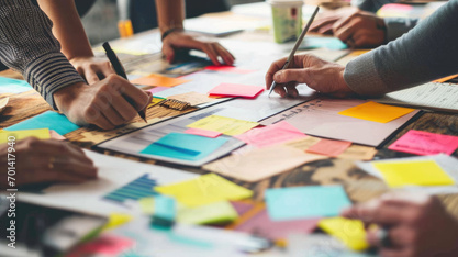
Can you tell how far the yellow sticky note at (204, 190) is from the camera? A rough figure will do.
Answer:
Roughly 65 cm.
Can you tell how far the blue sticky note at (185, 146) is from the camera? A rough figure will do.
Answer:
Roughly 75 cm.
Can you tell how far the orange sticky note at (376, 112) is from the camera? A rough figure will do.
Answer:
Roughly 85 cm.
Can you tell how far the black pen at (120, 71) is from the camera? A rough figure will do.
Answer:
Roughly 88 cm.
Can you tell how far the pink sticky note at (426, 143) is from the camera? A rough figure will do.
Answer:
Roughly 74 cm.
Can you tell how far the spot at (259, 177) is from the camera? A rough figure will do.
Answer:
Roughly 68 cm.
